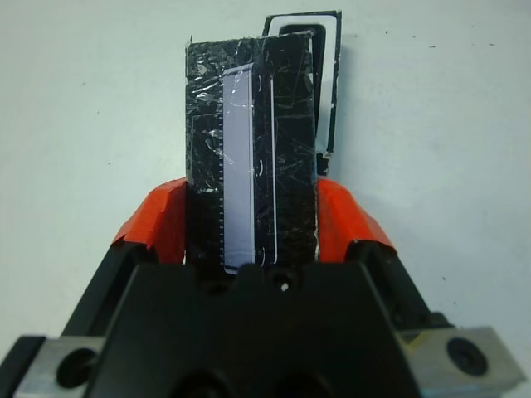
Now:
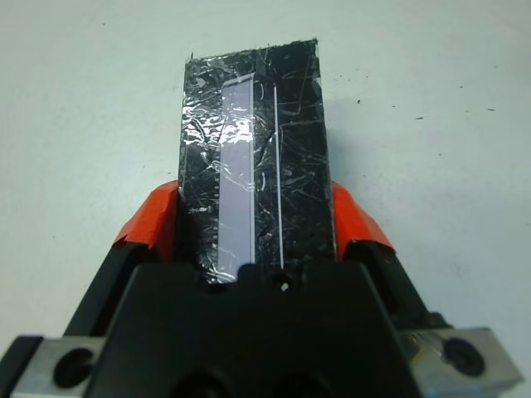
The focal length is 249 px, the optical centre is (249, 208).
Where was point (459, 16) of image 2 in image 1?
out of view
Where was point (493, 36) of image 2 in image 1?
out of view
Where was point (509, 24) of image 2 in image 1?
out of view
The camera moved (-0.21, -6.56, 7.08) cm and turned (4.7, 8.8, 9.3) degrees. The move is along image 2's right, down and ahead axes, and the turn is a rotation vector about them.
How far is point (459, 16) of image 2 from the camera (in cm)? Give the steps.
In image 1: out of view, so can't triangulate
Depth ≈ 17.9 cm
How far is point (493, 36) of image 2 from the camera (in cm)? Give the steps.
In image 1: out of view, so can't triangulate
Depth ≈ 16.8 cm
